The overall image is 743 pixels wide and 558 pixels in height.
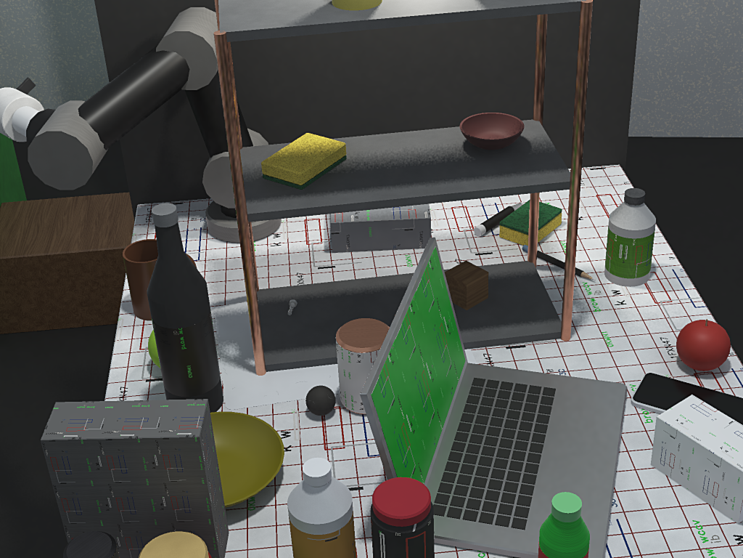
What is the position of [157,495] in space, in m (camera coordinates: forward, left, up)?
(1.202, 0.229, -0.233)

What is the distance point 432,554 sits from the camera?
1220 mm

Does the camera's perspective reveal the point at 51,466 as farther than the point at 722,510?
No

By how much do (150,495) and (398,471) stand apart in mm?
276

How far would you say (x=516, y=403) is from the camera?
4.831 feet

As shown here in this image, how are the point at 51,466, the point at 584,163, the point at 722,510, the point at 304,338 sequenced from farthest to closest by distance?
1. the point at 584,163
2. the point at 304,338
3. the point at 722,510
4. the point at 51,466

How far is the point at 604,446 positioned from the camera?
1.397 metres

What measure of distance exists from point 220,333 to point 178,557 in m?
0.549

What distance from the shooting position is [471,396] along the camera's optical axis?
1.489m

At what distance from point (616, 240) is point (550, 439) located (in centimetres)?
40.1

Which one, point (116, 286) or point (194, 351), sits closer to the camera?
point (194, 351)

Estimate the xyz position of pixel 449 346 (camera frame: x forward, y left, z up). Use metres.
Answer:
(1.478, -0.103, -0.089)

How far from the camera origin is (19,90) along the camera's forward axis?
5.922 feet

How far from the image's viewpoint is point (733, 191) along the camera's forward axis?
361.8 cm

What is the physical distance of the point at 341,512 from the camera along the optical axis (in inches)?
46.51

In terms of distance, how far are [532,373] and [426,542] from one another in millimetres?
399

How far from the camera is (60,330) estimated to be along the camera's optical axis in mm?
3124
